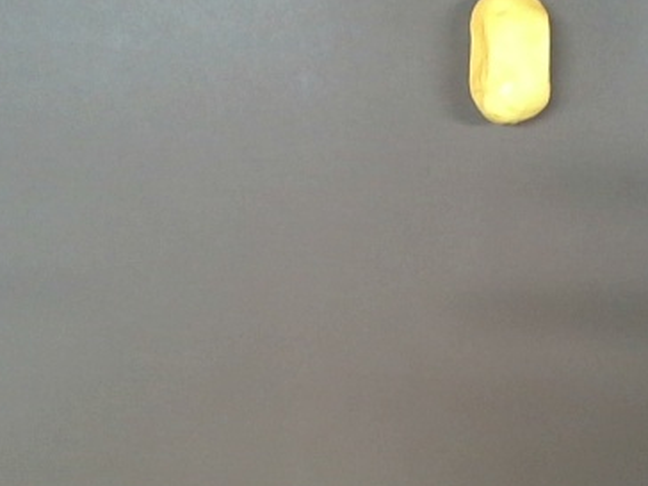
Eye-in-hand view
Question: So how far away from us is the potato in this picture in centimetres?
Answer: 46.0 centimeters

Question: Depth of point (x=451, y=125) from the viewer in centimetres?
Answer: 52.5 centimeters

